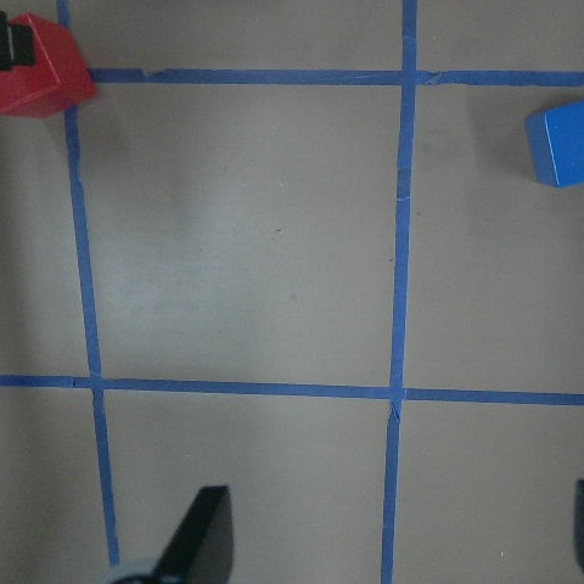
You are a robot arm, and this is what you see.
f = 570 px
do i go right to grab the red block near (40, 90)? Write 1 for yes and 0 for no.
0

Need depth of the blue block near (580, 142) from the camera. I need it in m. Digits only.
0.354

What's the vertical misalignment between the gripper heading and the blue block near (580, 142), seen in the wrist cam, in m?
0.129 up

Estimate the left/right move needed to align the gripper with the blue block near (580, 142). I need it in m.
0.127 to the right

